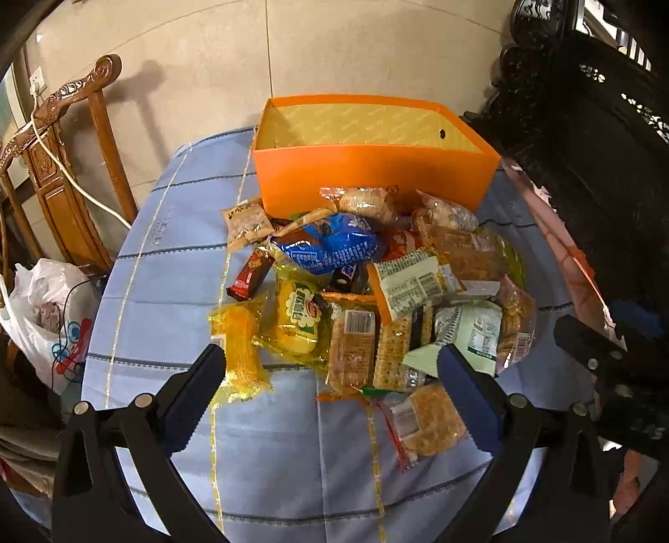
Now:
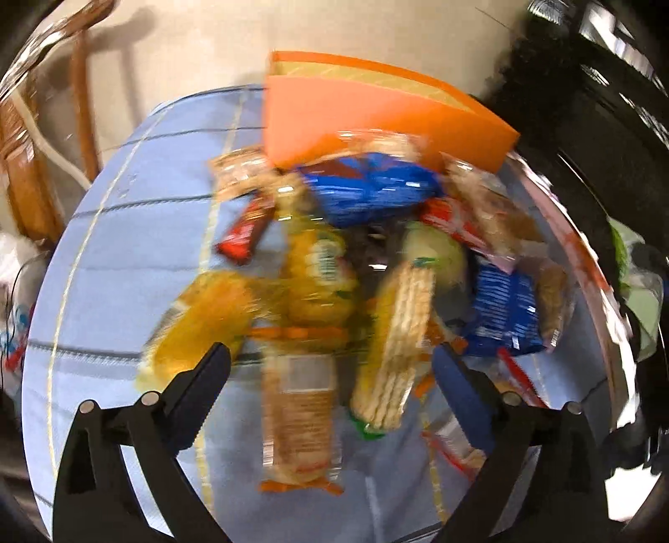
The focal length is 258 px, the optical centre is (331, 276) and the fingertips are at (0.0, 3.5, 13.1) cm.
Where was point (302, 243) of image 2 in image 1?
[284, 290]
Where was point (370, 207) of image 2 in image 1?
[327, 265]
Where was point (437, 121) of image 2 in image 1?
[409, 163]
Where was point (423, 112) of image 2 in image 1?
[394, 158]
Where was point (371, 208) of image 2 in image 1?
[327, 265]
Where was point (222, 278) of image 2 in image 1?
[233, 312]
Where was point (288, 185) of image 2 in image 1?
[269, 247]
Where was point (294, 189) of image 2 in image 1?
[274, 250]
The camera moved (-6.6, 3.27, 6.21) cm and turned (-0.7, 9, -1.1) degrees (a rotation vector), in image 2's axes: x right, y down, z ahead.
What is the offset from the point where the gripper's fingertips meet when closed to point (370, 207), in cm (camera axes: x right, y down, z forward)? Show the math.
Match in image 1: (327, 265)
Lens distortion: small
Without the rotation = (327, 265) rotated by (0.7, -9, 1.1) degrees = (286, 261)
Shift in x = 286 - 370 = -84 px
Pixels from centre = 286 - 331 = -45 px
Depth = (focal length * move right - pixels from centre * move ahead) / shift = (258 * (-6.6) - (-45) * 6.21) / (-84) = (-1702.8 - (-279.45)) / (-84) = -1423.35 / (-84) = 16.9 cm
Right of the camera ~ 2.7 cm
Down from the camera ~ -4.7 cm
From the fingertips = (right, down, depth) - fingertips = (2.7, -4.7, 16.9) - (0.0, 3.5, 13.1) = (2.7, -8.2, 3.8) cm
Would closing now pinch that exact spot? no
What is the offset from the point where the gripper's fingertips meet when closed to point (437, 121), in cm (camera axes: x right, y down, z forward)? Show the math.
Match in image 1: (409, 163)
Lens distortion: too large to triangulate
Depth by eye ~ 23.1 cm
Right of the camera ~ 11.8 cm
Down from the camera ~ -17.3 cm
From the fingertips = (right, down, depth) - fingertips = (11.8, -17.3, 23.1) - (0.0, 3.5, 13.1) = (11.8, -20.8, 10.0) cm
Would closing now pinch that exact spot? no
